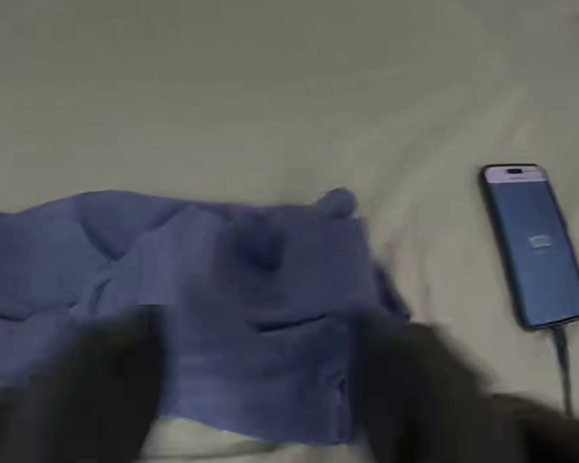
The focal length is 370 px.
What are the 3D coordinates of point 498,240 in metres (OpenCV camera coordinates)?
(0.168, 0.015, 0.273)

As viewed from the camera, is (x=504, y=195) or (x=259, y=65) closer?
(x=504, y=195)

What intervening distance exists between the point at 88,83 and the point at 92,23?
161 mm

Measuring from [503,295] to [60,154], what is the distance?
401mm

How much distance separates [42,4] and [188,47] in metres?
0.386

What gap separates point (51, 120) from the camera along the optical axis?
0.327 m

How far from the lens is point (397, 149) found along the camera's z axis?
312 mm

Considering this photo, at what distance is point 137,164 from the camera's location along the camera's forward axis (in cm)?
30.3

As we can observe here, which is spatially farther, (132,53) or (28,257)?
(132,53)

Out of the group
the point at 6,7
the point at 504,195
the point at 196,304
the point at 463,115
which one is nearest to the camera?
the point at 196,304

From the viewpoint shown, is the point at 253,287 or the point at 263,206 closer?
the point at 253,287

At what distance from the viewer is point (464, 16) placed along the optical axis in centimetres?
41.6

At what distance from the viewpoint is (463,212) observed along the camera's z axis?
285 mm

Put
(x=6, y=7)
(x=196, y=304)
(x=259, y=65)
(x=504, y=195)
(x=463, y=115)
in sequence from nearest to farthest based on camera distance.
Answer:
(x=196, y=304)
(x=504, y=195)
(x=463, y=115)
(x=259, y=65)
(x=6, y=7)

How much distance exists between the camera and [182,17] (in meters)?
0.422

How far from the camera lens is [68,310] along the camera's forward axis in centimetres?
22.8

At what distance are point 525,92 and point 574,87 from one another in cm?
8.4

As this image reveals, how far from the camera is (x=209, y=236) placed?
0.765 feet

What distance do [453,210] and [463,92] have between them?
0.484ft

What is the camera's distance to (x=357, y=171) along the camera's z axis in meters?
0.303

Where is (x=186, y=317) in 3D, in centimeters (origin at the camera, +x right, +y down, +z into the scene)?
(-5.9, 5.2, 21.2)

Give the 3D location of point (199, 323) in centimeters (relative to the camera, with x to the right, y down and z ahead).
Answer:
(-5.1, 5.5, 21.3)

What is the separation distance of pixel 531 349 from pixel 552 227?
0.105 m
